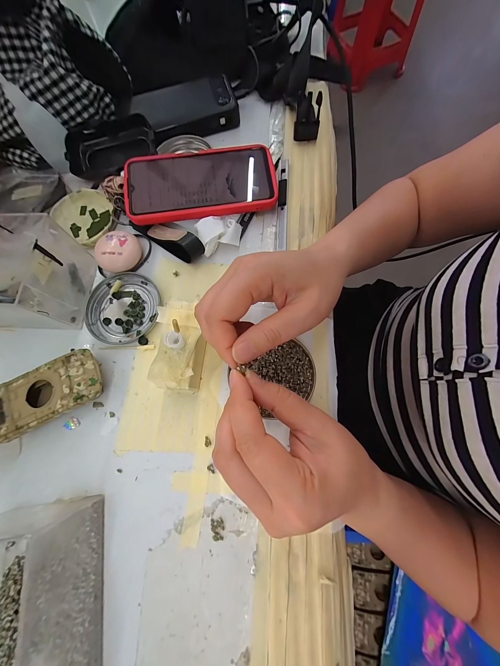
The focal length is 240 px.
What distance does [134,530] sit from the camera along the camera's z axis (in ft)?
0.659

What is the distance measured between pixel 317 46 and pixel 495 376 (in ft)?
1.734

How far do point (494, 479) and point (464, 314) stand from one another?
0.117 meters

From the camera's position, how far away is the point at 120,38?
13.37 inches

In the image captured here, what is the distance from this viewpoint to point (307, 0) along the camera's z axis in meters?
0.327

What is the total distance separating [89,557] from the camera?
189 millimetres

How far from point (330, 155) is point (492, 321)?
10.57 inches

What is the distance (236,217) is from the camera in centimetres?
27.4

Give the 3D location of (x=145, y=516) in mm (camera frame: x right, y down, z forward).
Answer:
(-90, 158, 203)

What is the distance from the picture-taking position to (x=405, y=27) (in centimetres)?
147.3

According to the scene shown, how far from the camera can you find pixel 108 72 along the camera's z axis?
12.00 inches

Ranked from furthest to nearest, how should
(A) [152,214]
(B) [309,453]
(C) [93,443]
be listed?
1. (A) [152,214]
2. (C) [93,443]
3. (B) [309,453]

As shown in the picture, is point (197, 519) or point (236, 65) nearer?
point (197, 519)

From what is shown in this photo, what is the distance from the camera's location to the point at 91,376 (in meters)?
0.218

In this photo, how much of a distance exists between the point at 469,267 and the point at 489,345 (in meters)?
0.066

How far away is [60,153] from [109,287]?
0.188 meters

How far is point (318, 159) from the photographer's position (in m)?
0.294

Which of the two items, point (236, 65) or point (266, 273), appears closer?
point (266, 273)

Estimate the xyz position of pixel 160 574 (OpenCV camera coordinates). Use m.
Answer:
(-0.072, 0.196, 0.191)

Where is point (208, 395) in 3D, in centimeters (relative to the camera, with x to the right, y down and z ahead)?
(-4.0, 6.0, 22.9)

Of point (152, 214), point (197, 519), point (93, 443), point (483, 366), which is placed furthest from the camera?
point (152, 214)

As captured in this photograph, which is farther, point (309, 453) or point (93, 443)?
point (93, 443)

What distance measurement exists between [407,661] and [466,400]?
505 mm
